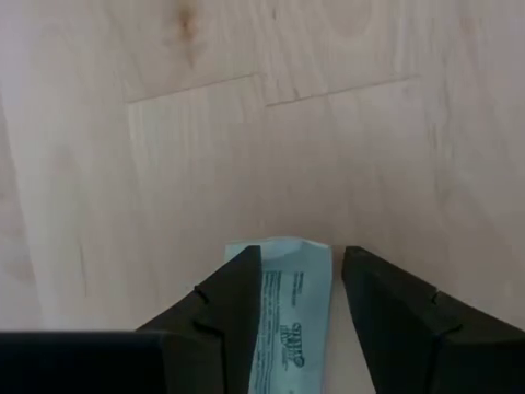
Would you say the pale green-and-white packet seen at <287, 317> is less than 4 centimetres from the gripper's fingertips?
Yes
